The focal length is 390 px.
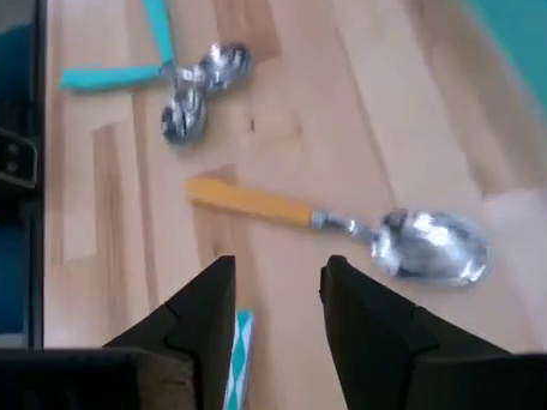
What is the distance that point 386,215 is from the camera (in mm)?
237

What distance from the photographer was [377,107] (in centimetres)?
25.8

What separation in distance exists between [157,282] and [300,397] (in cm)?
12.1

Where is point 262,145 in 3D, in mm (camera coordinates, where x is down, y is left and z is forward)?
(-42, 9, 276)

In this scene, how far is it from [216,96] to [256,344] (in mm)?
184

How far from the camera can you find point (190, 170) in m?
0.29

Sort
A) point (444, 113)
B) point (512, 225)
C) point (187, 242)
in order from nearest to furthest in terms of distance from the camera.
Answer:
point (512, 225), point (444, 113), point (187, 242)

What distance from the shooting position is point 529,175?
22.1 centimetres

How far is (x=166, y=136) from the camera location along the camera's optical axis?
0.28 meters

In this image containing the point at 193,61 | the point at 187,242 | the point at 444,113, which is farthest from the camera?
the point at 193,61

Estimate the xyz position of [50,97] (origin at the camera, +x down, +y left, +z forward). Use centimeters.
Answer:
(-10.4, 21.6, 35.9)

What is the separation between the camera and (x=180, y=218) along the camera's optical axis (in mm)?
279

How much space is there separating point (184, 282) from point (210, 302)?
198mm

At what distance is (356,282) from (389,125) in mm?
186

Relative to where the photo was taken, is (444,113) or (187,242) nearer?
(444,113)

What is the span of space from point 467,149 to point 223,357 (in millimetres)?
204

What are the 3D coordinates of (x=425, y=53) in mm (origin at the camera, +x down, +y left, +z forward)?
(-98, -97, 259)

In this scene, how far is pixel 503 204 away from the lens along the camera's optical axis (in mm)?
221

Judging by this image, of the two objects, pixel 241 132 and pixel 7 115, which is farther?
pixel 7 115

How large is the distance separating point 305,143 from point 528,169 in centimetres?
12.7

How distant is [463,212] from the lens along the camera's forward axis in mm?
225

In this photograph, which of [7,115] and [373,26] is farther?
[7,115]

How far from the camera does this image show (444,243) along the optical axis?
212 millimetres
